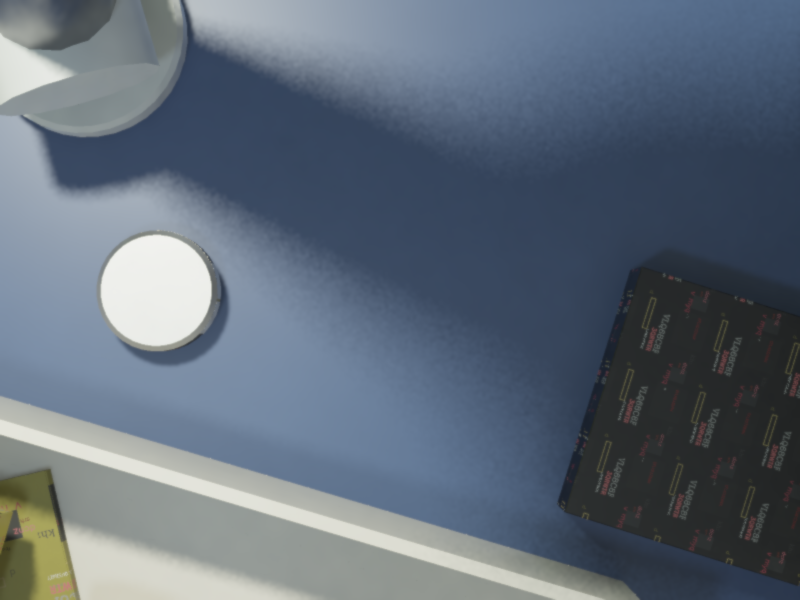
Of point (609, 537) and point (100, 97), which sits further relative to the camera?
point (609, 537)

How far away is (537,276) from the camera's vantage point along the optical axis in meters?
1.408

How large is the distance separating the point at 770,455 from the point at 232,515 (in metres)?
0.380

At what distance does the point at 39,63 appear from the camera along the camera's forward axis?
47.67 inches

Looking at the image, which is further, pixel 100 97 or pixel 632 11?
pixel 632 11

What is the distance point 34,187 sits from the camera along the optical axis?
1410 millimetres

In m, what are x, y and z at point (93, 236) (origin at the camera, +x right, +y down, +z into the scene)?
(-0.220, -0.046, 1.409)

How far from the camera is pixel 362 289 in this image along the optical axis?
55.44 inches

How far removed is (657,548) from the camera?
1.404 metres

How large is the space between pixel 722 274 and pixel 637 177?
9.2cm

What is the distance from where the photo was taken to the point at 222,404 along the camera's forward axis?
140.6 centimetres

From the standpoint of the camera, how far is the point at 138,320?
137.3cm

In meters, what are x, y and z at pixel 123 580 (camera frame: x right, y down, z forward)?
(-0.197, 0.200, 1.401)

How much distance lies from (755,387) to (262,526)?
1.184 ft

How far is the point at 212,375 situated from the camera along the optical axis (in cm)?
140.7

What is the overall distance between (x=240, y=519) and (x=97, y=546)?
0.104 m
